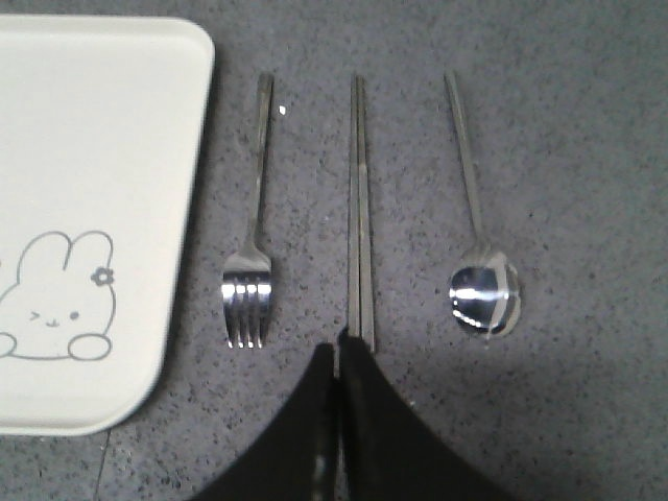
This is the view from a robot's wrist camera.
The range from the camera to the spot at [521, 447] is 9.3 in.
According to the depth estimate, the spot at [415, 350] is 10.1 in from the camera.
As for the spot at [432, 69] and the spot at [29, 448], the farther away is the spot at [432, 69].
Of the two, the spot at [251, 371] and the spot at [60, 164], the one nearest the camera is the spot at [251, 371].
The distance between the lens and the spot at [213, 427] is 9.4 in.
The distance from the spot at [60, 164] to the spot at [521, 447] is 11.4 in.
